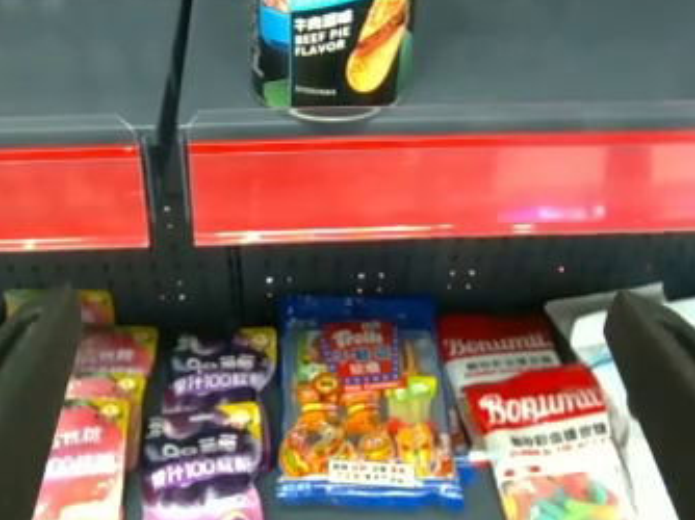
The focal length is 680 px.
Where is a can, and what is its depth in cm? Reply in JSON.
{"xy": [331, 5], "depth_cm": 23.3}
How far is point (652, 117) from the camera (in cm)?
26.2
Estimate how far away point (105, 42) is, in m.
0.314
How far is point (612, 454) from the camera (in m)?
0.600
